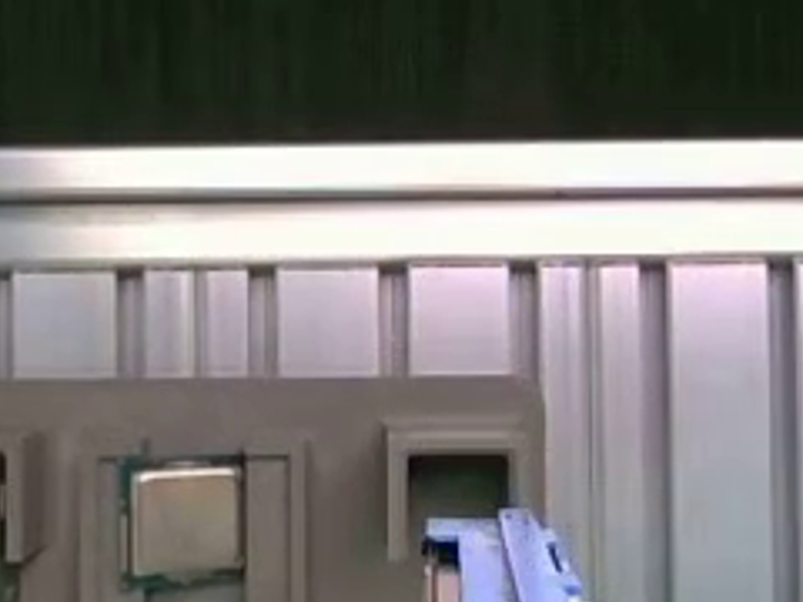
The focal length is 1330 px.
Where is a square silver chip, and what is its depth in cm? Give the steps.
Position in the image: (185, 506)
Opposite edges: (185, 466), (185, 580)
Apparent size = 580 - 466 = 114 px
Real size ≈ 3.3 cm
Distance = focal length · real size / apparent size = 1330 · 3.3 / 114 = 38.5 cm
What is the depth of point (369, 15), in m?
1.217
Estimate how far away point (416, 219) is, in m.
0.403
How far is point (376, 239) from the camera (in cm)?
40.2
